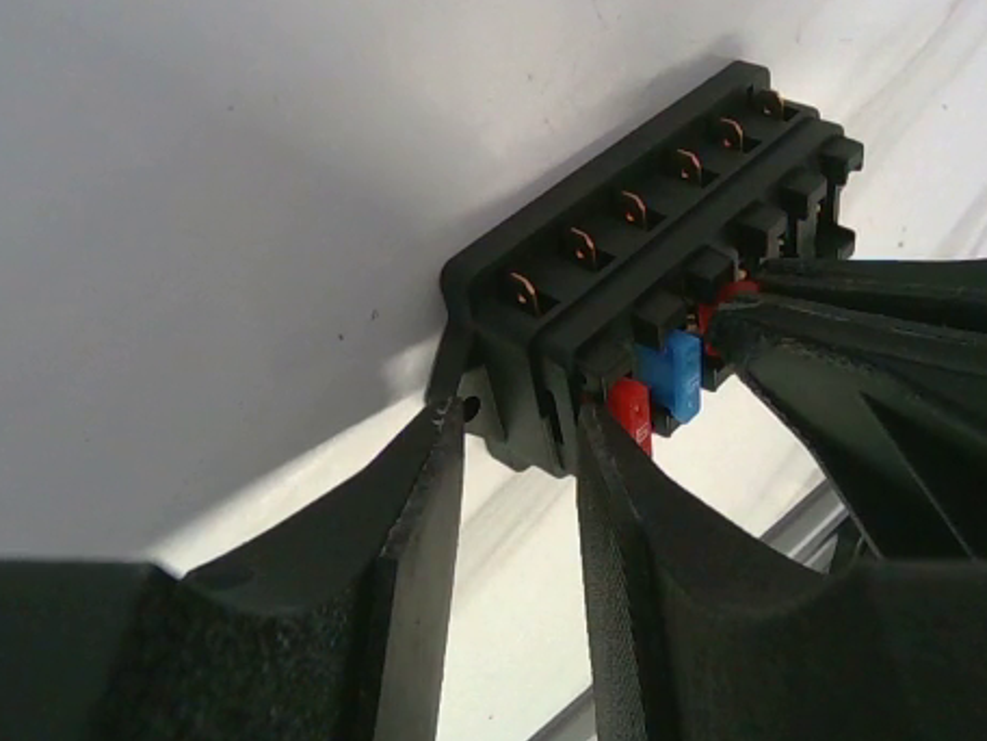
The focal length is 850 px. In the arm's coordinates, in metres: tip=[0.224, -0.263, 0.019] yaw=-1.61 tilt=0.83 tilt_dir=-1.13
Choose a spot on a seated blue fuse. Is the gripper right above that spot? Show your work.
Seated blue fuse: at (669, 369)
Spot straight below the gripper: (485, 408)
Error right in the image ~ 0.019 m
Error up in the image ~ 0.012 m
Image right, in the arm's axes = (cos(yaw), sin(yaw)) = (cos(-1.61), sin(-1.61)) = (-0.039, -0.999)
Image up, in the arm's axes = (-sin(yaw), cos(yaw)) = (0.999, -0.039)
Move = error right * image right + error up * image up = 0.019 * (-0.039, -0.999) + 0.012 * (0.999, -0.039) = (0.011, -0.019) m
Goal = tip + move = (0.224, -0.263) + (0.011, -0.019) = (0.235, -0.282) m
Length of the move = sqrt(0.011**2 + (-0.019)**2) = 0.022 m
Lined up (within 0.02 m)? 0.022 >= 0.02, so no
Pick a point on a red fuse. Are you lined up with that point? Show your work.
Red fuse: at (630, 401)
Spot straight below the gripper: (485, 408)
Error right in the image ~ 0.007 m
Error up in the image ~ 0.012 m
Image right, in the arm's axes = (cos(yaw), sin(yaw)) = (cos(-1.61), sin(-1.61)) = (-0.039, -0.999)
Image up, in the arm's axes = (-sin(yaw), cos(yaw)) = (0.999, -0.039)
Move = error right * image right + error up * image up = 0.007 * (-0.039, -0.999) + 0.012 * (0.999, -0.039) = (0.012, -0.007) m
Goal = tip + move = (0.224, -0.263) + (0.012, -0.007) = (0.236, -0.270) m
Length of the move = sqrt(0.012**2 + (-0.007)**2) = 0.014 m
Lined up (within 0.02 m)? 0.014 < 0.02, so yes
